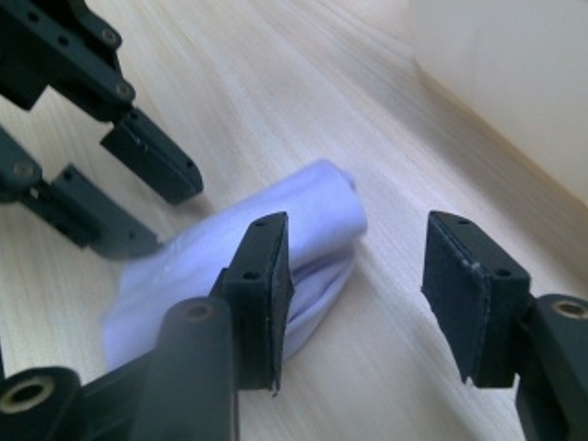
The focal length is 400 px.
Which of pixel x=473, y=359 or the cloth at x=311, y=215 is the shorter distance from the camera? pixel x=473, y=359
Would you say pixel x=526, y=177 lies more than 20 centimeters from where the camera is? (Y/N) N
